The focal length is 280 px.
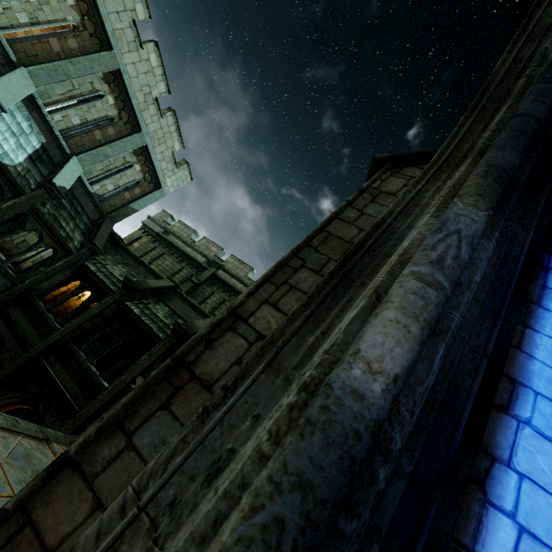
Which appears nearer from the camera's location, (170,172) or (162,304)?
(162,304)

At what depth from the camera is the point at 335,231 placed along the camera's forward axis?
360 cm

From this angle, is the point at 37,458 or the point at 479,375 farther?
the point at 37,458

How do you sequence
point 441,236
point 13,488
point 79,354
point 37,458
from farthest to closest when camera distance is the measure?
point 79,354
point 37,458
point 13,488
point 441,236

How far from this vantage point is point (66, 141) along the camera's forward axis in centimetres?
1182

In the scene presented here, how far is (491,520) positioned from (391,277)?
80.6 inches

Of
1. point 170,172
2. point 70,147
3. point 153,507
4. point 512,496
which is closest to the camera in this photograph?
point 153,507

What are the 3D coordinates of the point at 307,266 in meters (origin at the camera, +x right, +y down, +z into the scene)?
(0.37, -0.11, 3.20)

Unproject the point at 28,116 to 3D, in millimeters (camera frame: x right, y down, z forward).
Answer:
(-9391, -6060, 10453)

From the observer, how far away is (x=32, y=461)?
3135mm

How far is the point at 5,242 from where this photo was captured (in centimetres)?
1909

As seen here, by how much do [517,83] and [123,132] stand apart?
1571 cm

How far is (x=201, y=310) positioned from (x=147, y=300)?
250 centimetres

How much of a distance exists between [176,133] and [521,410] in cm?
1749

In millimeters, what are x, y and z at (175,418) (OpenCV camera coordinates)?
(-796, 1131, 2188)

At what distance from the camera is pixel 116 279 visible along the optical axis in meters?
13.1

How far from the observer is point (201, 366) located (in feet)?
8.05

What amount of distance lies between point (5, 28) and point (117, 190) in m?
6.55

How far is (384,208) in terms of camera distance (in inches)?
155

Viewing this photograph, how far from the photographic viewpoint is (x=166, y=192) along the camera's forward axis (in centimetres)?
1658

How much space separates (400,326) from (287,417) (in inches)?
15.7

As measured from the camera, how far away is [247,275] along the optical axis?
61.0 ft

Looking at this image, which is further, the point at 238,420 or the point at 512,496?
the point at 512,496
